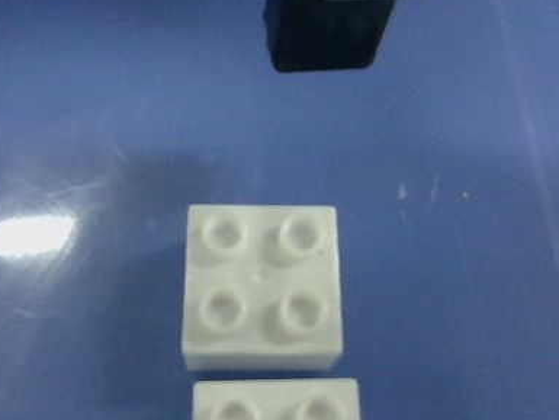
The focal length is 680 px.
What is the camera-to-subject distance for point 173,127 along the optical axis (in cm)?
17.5

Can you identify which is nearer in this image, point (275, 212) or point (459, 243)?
point (275, 212)

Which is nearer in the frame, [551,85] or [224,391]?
[224,391]

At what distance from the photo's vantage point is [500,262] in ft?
0.547

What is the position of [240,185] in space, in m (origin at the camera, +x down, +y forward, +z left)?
(-0.006, 0.170, 0.010)

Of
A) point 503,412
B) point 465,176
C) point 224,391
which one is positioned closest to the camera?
point 224,391

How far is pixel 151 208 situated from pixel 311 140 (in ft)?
0.147

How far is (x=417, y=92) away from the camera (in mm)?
184

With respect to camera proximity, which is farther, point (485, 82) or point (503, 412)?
point (485, 82)

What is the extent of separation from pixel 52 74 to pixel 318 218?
8.6 centimetres

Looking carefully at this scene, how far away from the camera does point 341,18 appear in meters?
0.121

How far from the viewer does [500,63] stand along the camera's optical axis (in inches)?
7.47

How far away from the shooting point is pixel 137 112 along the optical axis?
6.92 inches

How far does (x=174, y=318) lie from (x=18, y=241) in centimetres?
4.2

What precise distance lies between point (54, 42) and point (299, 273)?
98 mm

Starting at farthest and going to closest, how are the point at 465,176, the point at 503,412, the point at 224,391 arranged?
the point at 465,176, the point at 503,412, the point at 224,391

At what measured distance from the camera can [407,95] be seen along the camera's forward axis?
183 mm

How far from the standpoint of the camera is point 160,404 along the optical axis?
14.8 cm

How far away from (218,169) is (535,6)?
10.6 cm

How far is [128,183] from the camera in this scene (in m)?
0.168

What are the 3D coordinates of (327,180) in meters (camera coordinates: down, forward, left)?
(-0.007, 0.172, -0.012)

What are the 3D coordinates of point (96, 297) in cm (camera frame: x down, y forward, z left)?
(2.0, 15.6, 4.3)
